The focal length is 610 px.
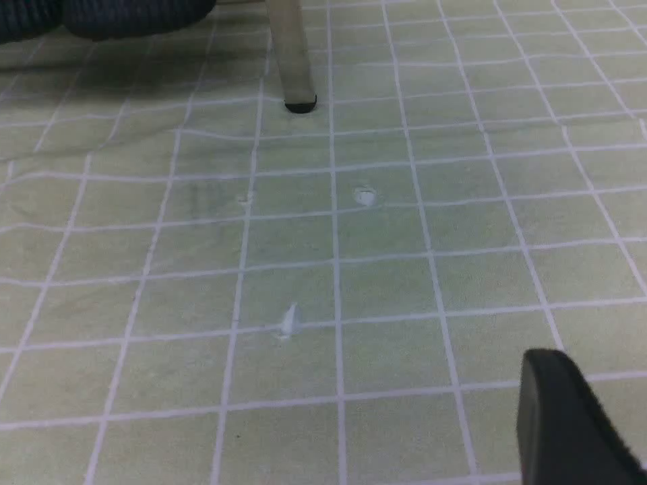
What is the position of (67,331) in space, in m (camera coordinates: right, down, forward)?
(-0.122, 0.043, 0.301)

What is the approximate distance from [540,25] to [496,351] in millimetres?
333

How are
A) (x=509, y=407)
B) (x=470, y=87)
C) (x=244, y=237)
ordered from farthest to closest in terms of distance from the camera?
(x=470, y=87), (x=244, y=237), (x=509, y=407)

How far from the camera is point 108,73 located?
49.2cm

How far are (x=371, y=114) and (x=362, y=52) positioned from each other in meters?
0.09

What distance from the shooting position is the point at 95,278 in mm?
325

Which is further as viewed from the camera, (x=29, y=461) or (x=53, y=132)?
(x=53, y=132)

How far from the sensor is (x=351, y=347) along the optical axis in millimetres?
277

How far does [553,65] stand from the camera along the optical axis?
44.3 cm

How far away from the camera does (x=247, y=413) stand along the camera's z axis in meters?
0.26

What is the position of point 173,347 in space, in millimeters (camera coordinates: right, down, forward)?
(-69, 49, 287)

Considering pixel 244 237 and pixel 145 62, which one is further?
pixel 145 62

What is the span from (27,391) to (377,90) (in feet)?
0.96

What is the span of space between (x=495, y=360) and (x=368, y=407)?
0.196ft

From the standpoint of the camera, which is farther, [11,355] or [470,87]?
[470,87]

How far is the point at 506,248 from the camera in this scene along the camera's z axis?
1.023ft

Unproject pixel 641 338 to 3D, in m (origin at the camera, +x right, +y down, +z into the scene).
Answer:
(0.141, 0.043, 0.265)

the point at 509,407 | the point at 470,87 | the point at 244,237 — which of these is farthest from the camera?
the point at 470,87

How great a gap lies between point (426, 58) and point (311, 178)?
0.17 m

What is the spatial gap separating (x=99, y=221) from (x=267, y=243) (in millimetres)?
102

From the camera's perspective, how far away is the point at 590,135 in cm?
37.6

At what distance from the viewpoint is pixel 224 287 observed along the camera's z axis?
312mm

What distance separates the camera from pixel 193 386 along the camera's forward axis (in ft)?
0.89
